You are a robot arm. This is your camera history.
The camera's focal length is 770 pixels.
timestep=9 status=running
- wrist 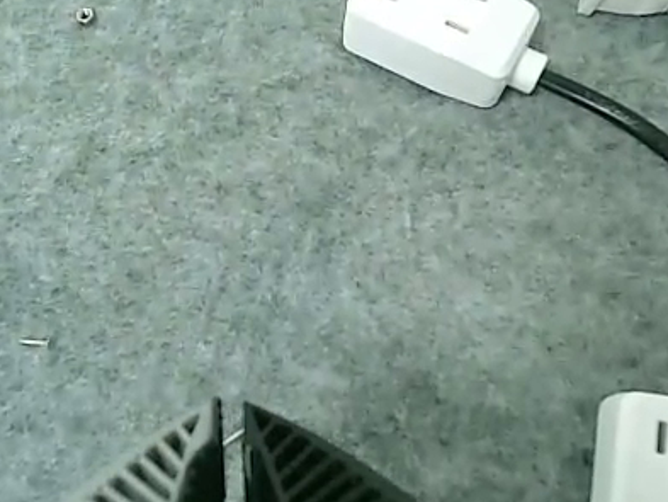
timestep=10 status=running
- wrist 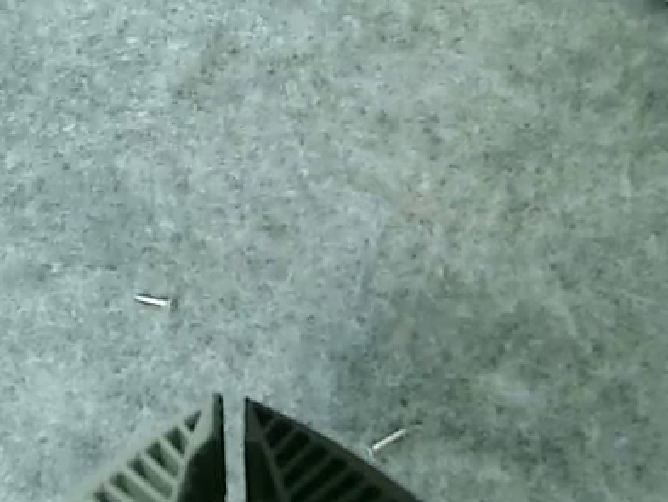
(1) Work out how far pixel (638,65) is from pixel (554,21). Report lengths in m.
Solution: Around 0.018m.
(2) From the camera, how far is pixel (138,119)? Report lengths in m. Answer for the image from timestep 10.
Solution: Its depth is about 0.159m.
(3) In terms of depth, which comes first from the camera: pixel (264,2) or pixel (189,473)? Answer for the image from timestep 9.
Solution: Pixel (189,473) is the nearer one.
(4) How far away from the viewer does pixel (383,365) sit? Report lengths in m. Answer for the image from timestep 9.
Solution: It's about 0.178m away.
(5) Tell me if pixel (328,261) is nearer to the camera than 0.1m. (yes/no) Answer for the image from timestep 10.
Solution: no
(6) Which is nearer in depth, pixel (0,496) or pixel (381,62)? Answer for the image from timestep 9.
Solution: Pixel (0,496) is the nearer one.
